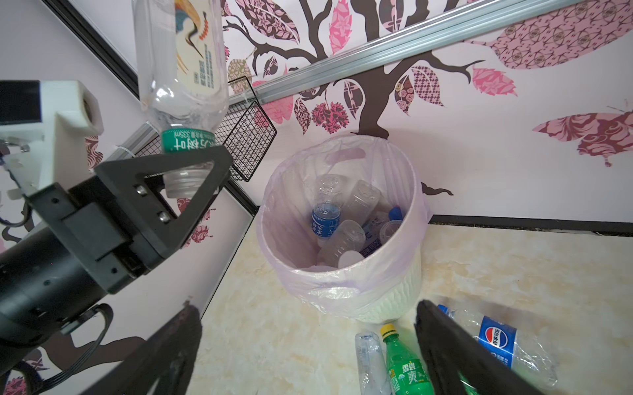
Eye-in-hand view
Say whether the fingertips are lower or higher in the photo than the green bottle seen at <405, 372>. Higher.
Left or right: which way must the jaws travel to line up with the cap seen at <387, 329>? Right.
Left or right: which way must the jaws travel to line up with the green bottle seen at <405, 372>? Right.
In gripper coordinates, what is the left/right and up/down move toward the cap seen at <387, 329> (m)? 0.161 m to the right, 0.340 m down.
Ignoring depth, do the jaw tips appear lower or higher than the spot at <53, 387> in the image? Higher.
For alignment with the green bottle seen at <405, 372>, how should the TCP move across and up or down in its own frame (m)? 0.167 m to the right, 0.336 m down.
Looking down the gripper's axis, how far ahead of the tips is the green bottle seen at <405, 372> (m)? 0.137 m.
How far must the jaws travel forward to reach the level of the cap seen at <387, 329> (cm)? 20.6 cm.
